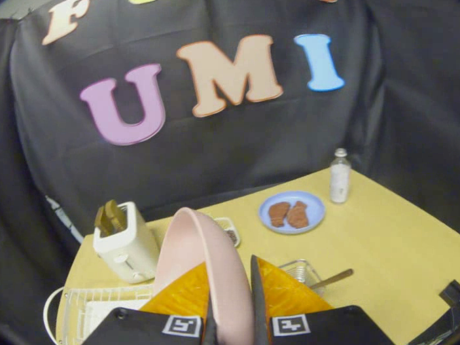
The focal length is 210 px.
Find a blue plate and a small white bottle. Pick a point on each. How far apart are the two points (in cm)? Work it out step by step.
Blue plate: at (293, 196), depth ≈ 72.6 cm
Small white bottle: at (339, 167), depth ≈ 60.1 cm
Difference in the image plane ≈ 15.9 cm
Depth difference = 72.6 - 60.1 = 12.5 cm
Distance = √(difference in the image plane² + depth difference²) = √(15.9² + 12.5²) = 20.2 cm
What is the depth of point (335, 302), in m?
0.335
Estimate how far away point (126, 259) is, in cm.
40.0
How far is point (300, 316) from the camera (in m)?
0.065
